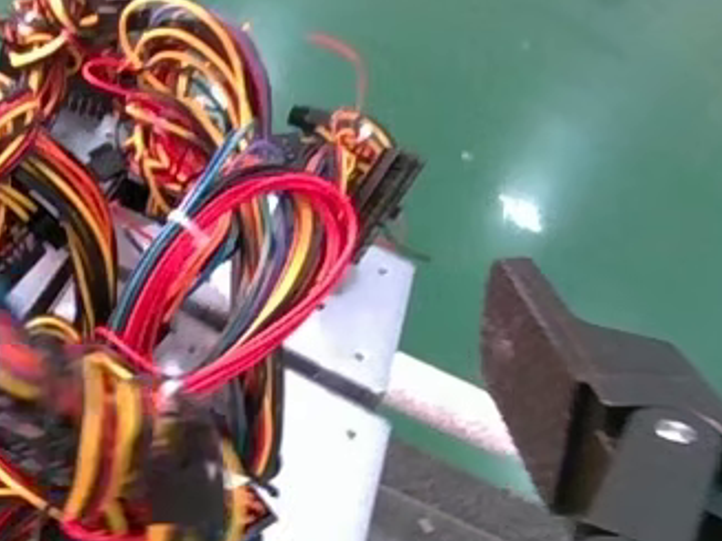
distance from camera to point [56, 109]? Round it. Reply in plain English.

Point [56, 109] appears at a camera distance of 34 cm.

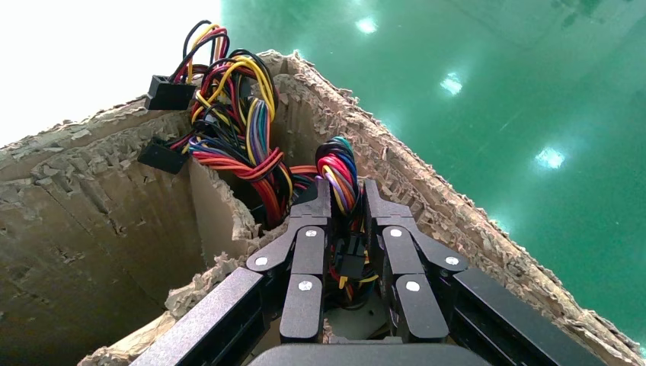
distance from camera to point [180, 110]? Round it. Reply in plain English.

Point [180, 110] appears at a camera distance of 19 cm.

